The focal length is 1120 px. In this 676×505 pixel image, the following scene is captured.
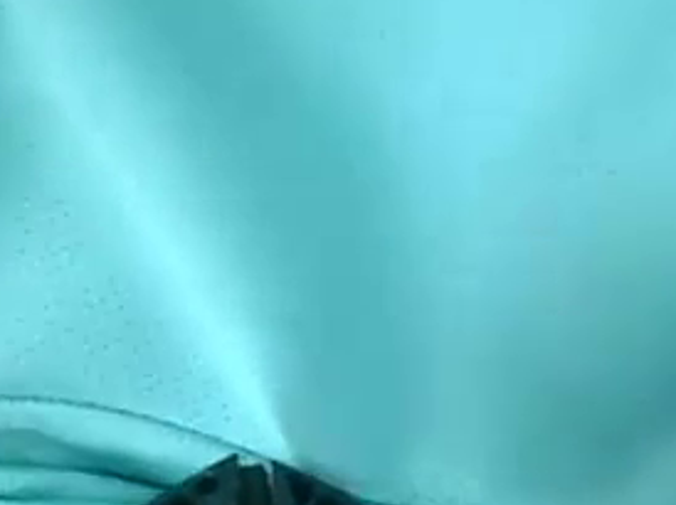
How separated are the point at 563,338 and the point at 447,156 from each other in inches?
1.03

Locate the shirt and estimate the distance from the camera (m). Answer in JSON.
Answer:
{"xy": [509, 134], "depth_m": 0.122}

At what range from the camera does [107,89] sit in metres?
0.122

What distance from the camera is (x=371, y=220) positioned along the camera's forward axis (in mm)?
126

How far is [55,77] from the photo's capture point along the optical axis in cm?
12.2

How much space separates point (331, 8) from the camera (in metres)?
0.118

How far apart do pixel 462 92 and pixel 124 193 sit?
3.9 cm

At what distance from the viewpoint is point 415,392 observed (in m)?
0.134

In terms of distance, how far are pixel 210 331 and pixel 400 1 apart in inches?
1.69

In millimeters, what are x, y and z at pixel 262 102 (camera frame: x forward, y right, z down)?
(122, -8, -16)

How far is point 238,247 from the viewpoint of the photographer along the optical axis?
0.416 ft

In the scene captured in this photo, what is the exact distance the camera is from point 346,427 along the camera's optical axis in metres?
0.135

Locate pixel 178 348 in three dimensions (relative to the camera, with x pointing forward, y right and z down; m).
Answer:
(0.132, -0.019, 0.011)

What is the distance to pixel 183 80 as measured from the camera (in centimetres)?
12.1
